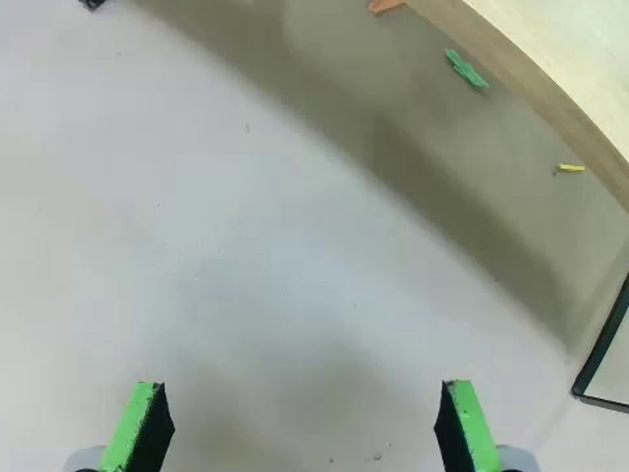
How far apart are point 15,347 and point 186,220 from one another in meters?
0.12

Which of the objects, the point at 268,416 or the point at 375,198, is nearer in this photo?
the point at 268,416

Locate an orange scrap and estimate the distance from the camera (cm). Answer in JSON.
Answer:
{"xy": [385, 4], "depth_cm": 27.9}

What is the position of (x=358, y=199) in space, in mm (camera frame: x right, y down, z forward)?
(24, -20, 258)

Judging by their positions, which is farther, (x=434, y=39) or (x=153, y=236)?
(x=434, y=39)

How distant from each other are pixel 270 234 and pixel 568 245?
0.631 ft

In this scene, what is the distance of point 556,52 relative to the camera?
4.01 inches

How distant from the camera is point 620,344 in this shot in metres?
0.28

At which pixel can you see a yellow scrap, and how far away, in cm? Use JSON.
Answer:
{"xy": [569, 168], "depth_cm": 28.4}

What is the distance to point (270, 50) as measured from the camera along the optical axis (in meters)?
0.26

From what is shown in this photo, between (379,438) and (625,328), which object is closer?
(379,438)

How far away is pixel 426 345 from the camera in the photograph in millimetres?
252

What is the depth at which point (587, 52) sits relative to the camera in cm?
10.4

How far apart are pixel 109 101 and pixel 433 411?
0.25 m

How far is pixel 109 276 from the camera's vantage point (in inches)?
9.02

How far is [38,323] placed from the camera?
219 millimetres

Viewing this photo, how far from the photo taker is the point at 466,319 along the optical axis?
259 mm

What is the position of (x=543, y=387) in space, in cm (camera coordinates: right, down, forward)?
(14.5, 9.2, 26.2)

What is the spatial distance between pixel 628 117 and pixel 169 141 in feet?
0.71
